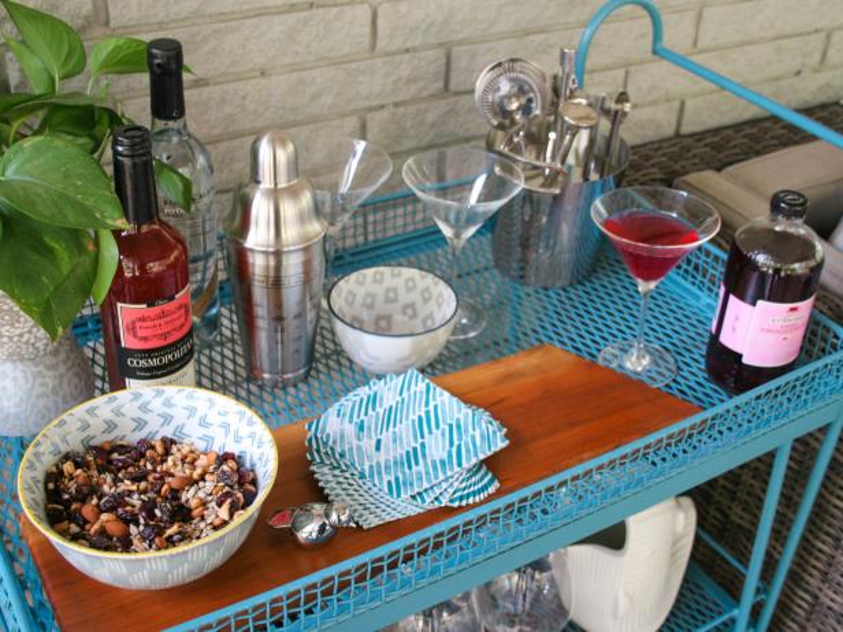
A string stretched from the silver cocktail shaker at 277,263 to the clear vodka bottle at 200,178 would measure 0.11 meters.
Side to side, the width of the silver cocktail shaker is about 0.08 meters.
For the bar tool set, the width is 0.13 meters.
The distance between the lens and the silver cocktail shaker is 1.32 meters.
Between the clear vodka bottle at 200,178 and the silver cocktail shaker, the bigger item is the clear vodka bottle.
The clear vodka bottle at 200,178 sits 1.37 meters from the camera.
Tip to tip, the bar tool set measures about 0.22 meters.
